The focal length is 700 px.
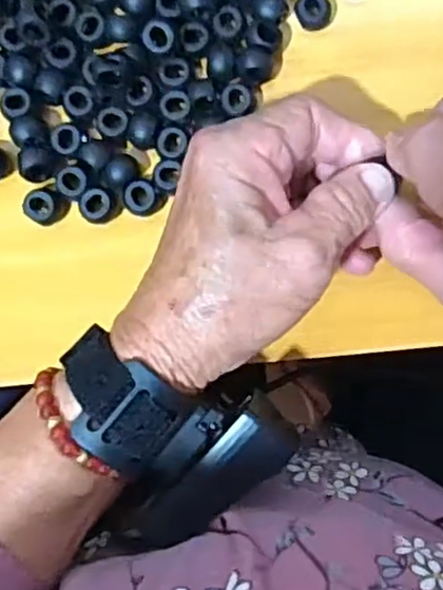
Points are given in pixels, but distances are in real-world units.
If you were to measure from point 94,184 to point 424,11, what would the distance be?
0.590 ft

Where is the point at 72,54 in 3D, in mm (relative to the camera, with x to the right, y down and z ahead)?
(-69, -113, 333)

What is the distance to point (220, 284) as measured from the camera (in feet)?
0.835

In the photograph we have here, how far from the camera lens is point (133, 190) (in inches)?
12.91

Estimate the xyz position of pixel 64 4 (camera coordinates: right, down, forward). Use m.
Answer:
(-0.072, -0.136, 0.332)

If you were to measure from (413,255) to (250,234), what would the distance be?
0.071 metres

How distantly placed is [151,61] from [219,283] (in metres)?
0.129

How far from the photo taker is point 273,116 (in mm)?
269

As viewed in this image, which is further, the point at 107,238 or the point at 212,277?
the point at 107,238

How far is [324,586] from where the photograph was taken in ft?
0.825

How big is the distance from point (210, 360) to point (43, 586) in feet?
0.340

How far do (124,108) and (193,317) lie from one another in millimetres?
124

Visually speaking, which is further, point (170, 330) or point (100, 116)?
point (100, 116)

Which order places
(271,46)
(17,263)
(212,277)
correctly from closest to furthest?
(212,277) → (271,46) → (17,263)

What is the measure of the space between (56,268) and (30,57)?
0.114 metres

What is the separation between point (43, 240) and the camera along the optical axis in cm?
39.0

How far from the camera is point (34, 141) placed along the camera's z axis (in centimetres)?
33.3

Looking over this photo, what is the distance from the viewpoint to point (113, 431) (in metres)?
0.261

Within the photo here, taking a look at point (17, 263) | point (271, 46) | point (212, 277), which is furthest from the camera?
point (17, 263)

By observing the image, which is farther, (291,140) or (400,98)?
(400,98)

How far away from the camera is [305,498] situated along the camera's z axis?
0.322 m

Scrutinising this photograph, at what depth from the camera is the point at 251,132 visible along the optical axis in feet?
0.855

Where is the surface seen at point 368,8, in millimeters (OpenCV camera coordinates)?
(72, -140, 328)
